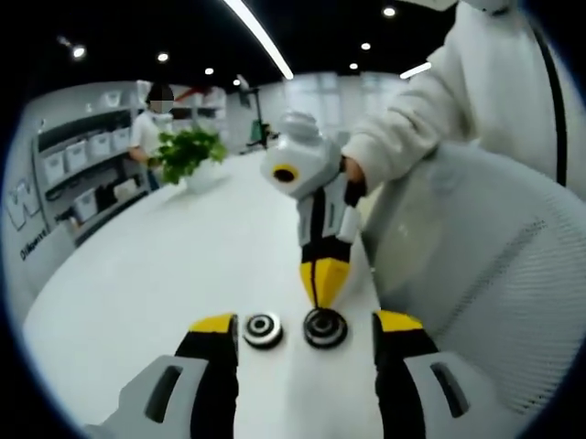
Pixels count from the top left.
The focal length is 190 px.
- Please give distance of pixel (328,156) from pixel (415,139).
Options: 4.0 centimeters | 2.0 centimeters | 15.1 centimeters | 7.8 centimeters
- 15.1 centimeters
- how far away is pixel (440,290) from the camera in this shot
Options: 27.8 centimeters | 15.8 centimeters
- 15.8 centimeters
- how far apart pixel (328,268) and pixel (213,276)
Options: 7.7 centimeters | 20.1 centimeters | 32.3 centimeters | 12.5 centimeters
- 20.1 centimeters
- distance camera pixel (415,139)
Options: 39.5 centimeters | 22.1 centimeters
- 22.1 centimeters
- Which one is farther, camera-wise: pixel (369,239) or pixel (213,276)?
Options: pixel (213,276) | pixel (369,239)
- pixel (369,239)
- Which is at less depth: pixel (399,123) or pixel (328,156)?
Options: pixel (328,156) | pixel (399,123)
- pixel (328,156)
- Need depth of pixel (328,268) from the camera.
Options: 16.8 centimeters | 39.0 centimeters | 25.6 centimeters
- 16.8 centimeters
